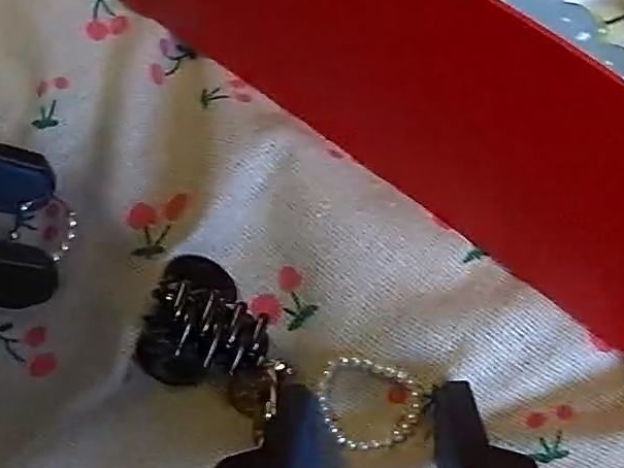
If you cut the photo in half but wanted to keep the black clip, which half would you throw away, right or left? Right.
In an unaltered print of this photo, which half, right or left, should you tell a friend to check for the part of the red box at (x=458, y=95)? Right.
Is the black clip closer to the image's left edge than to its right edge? Yes.
